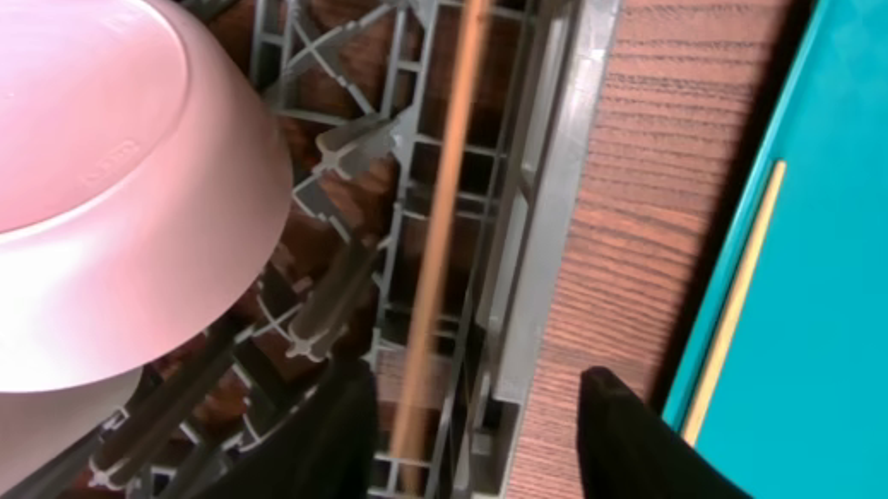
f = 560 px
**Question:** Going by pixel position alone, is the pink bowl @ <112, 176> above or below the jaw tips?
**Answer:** above

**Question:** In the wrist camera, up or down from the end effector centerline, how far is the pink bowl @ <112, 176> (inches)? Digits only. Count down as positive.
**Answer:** -0.8

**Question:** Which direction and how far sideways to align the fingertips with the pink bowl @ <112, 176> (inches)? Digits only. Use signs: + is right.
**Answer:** -3.2

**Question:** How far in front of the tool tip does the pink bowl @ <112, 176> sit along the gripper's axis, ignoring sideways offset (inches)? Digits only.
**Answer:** 1.6

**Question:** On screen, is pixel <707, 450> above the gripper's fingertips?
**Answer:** no

